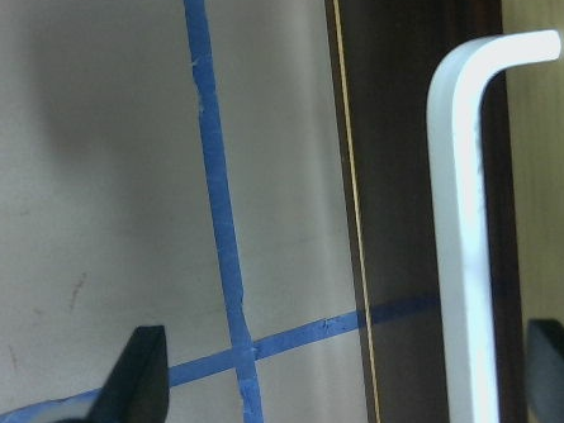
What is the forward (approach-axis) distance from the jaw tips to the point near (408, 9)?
Looking down the gripper's axis, the fingertips are behind the point near (408, 9) by 6.7 centimetres.
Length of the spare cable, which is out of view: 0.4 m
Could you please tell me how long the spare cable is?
The spare cable is 0.4 m long.
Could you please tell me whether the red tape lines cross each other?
They do cross, but they're blue.
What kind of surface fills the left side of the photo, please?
A scuffed, pale grey surface
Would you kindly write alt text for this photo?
A pale, bent bar runs alongside a dark strip, next to a grey surface marked with crossing lines.
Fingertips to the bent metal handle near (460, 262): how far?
The gap between the jaw tips and the bent metal handle near (460, 262) is about 4.0 centimetres.
